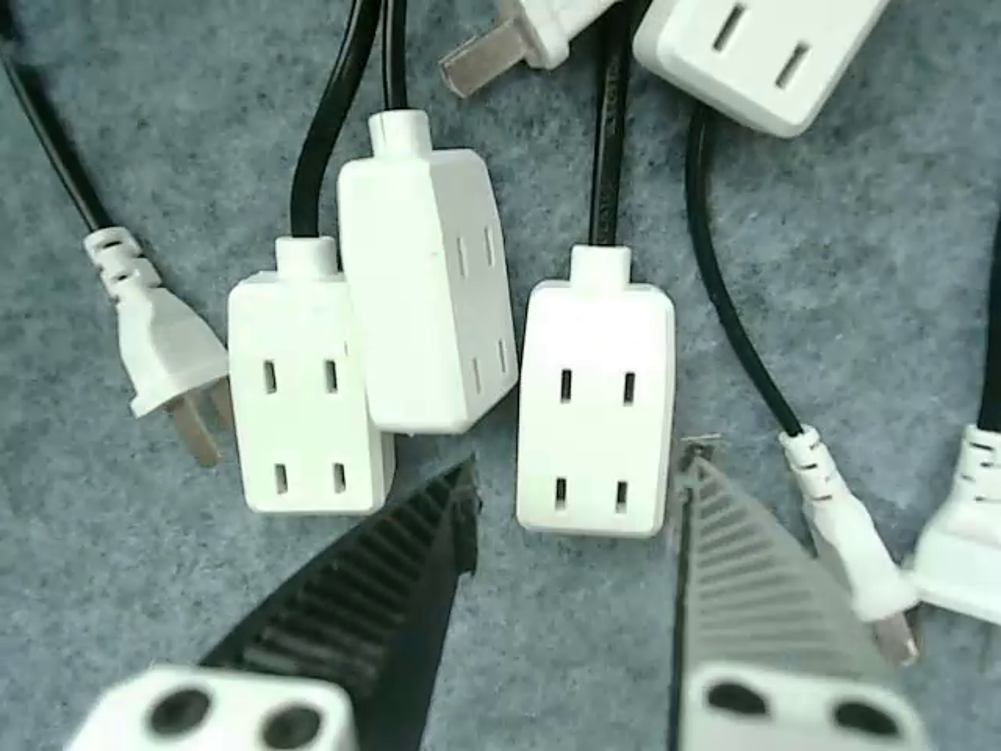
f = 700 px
The direct distance between the rug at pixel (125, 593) and the socket at pixel (595, 391) works out to 136 millimeters.
The width across the socket works out to 29 millimeters.
The estimated depth of the socket from the camera is 135 millimeters.
The real-world length of the socket comes to approximately 56 millimeters.
